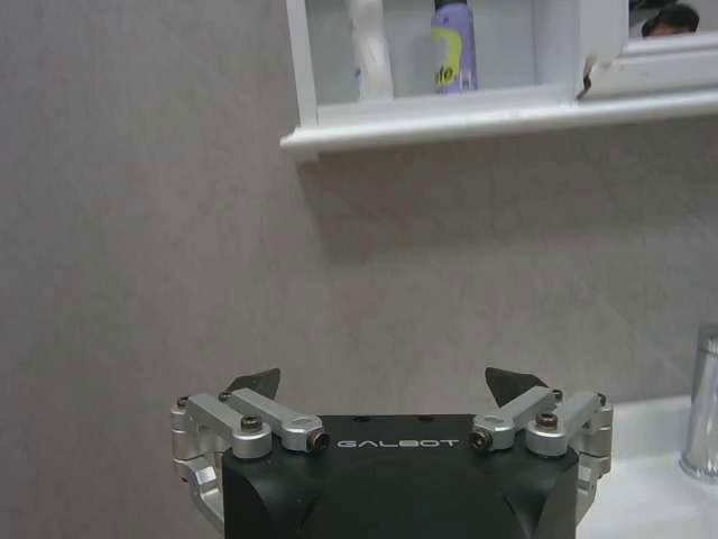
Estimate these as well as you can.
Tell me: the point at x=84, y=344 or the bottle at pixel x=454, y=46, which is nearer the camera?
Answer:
The bottle at pixel x=454, y=46
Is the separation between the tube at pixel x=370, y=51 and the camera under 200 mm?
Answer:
No
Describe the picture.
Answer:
An open black and silver robot gripper faces a grey wall, with a white shelf holding a purple bottle and a white item above, and a clear glass-like object on a white surface at the right.
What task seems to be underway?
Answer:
Unclear; the gripper is open and holding nothing
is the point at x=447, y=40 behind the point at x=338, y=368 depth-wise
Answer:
No
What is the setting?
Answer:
Indoors, by a grey wall with a white cabinet, possibly a bathroom
